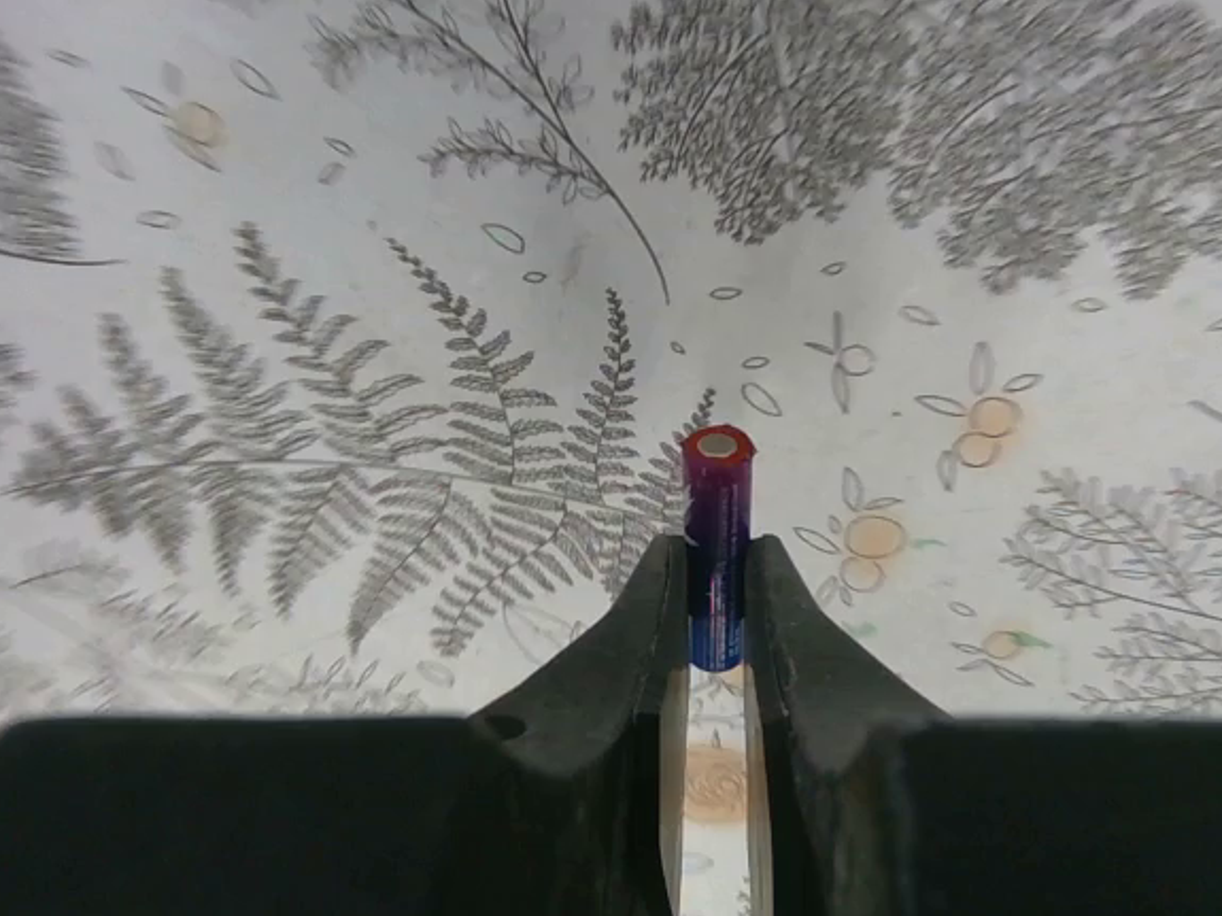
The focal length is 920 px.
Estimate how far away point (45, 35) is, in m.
0.163
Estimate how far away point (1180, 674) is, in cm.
21.7
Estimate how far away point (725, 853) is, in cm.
24.6
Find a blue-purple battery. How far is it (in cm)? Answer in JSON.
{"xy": [717, 449], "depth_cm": 13.6}
